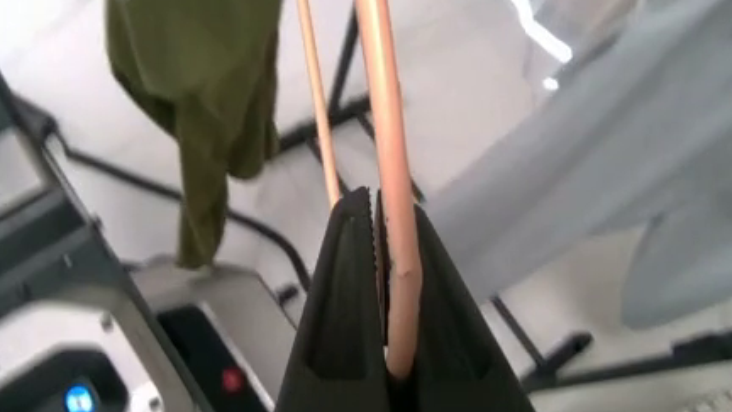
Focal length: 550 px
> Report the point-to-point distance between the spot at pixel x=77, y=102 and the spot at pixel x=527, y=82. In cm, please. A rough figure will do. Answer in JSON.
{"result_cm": 110}
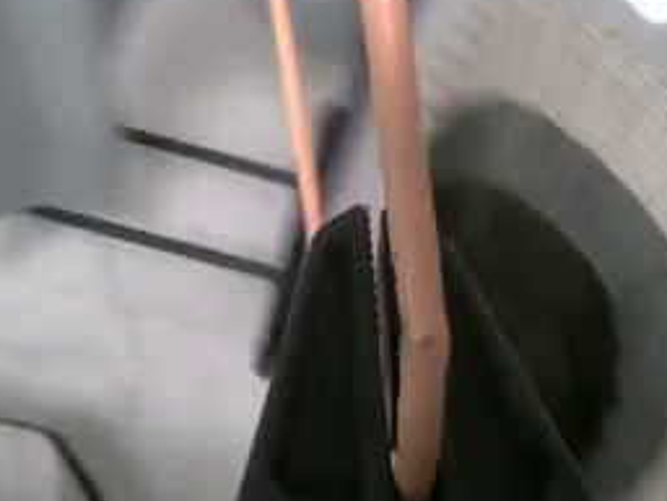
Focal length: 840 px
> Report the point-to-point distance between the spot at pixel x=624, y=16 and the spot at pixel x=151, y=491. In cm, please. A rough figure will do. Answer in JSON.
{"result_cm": 107}
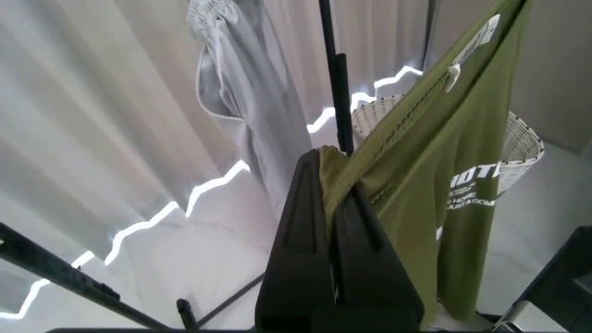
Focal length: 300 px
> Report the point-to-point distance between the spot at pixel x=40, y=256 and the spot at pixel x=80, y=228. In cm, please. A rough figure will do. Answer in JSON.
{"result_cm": 84}
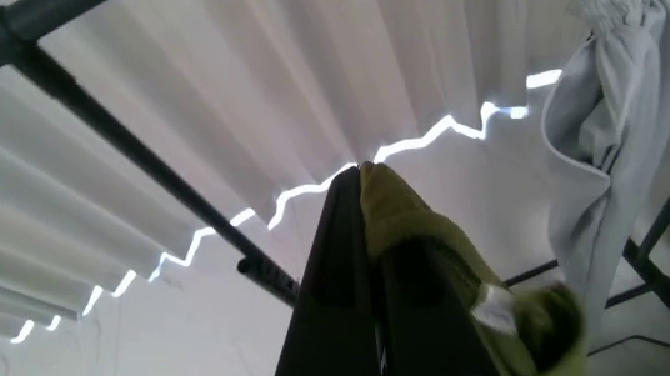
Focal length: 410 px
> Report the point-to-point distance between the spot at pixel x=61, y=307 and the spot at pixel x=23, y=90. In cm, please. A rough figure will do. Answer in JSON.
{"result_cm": 96}
